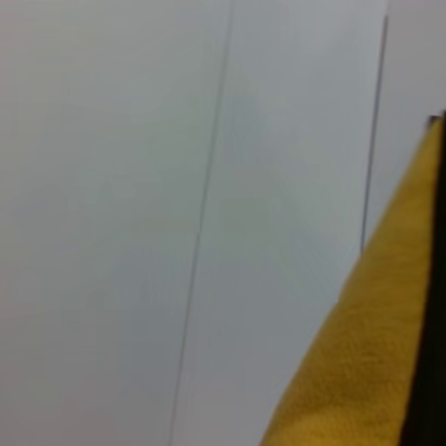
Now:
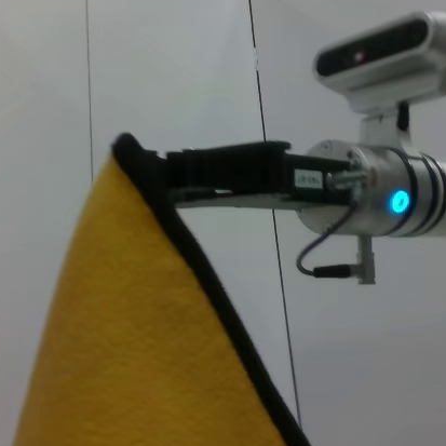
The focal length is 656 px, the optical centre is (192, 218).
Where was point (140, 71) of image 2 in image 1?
[268, 5]
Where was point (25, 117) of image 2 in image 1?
[159, 38]
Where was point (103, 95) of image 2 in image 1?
[230, 25]
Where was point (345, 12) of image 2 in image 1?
out of view
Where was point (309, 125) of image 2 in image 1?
[418, 89]
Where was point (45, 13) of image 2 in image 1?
out of view
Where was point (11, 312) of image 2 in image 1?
[120, 228]
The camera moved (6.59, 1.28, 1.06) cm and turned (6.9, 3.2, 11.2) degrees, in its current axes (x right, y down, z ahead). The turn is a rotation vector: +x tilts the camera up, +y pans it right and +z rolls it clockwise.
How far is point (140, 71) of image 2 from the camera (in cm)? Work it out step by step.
Same point in image 1: (268, 5)
Lens distortion: small
With the camera's turn undone = (268, 5) rotated by (-6.9, -3.2, -11.2) degrees = (196, 83)
Shift in x = 196 - 140 = 56 px
Pixels from centre = 196 - 192 = 4 px
Depth = (focal length × move right - pixels from centre × move ahead) / shift = (656 × 6.59 - 4 × 1.06) / 56 = (4323.04 - 4.24) / 56 = 4318.8 / 56 = 77.1 cm
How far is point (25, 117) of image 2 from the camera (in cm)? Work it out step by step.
Same point in image 1: (159, 38)
Lens distortion: small
With the camera's turn undone = (159, 38) rotated by (-6.9, -3.2, -11.2) degrees = (97, 132)
Shift in x = 97 - 25 = 72 px
Pixels from centre = 97 - 192 = -95 px
Depth = (focal length × move right - pixels from centre × move ahead) / shift = (656 × 6.59 - (-95) × 1.06) / 72 = (4323.04 - (-100.7)) / 72 = 4423.74 / 72 = 61.4 cm
